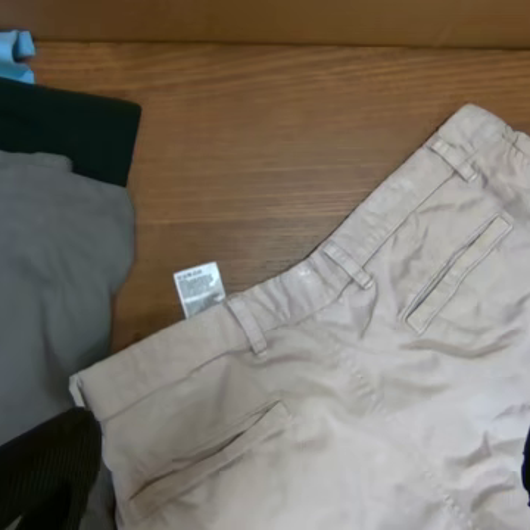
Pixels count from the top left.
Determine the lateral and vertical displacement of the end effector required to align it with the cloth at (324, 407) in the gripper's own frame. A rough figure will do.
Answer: 1 cm right; 21 cm down.
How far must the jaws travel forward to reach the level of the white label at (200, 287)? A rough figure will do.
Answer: 28 cm.
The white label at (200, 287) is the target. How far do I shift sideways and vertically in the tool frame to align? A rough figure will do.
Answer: 10 cm left; 12 cm down.
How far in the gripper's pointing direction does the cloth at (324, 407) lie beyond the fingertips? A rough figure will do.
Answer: 24 cm.
